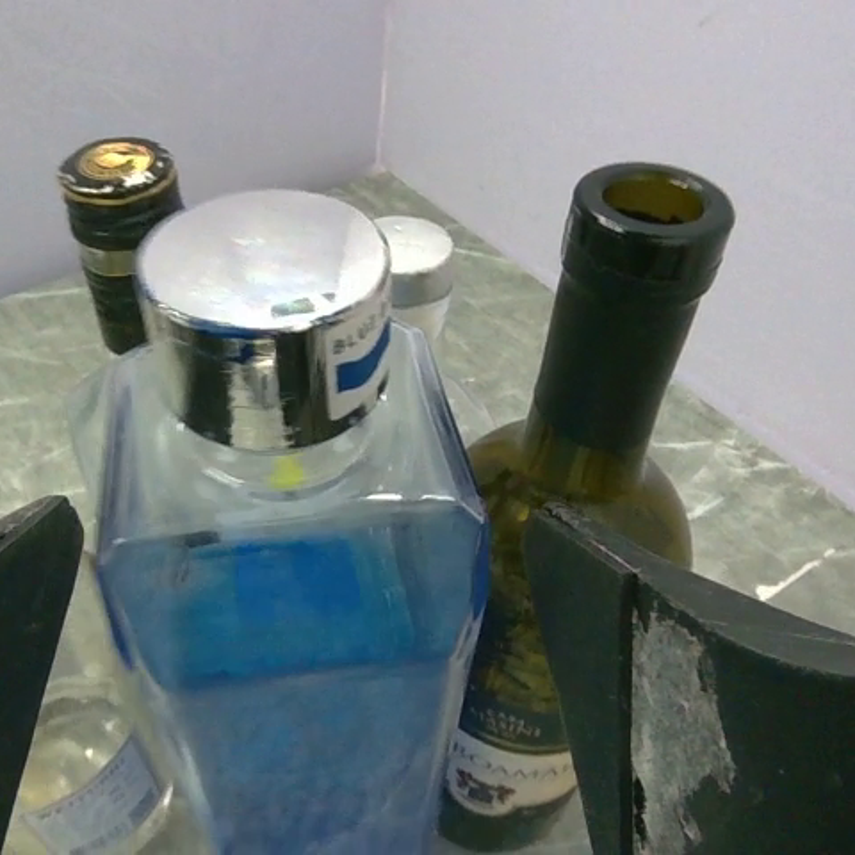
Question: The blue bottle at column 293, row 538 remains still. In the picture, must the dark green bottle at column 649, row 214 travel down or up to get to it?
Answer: down

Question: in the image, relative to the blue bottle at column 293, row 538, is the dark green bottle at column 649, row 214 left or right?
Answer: right

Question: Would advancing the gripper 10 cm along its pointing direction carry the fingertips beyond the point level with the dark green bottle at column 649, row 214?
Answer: yes

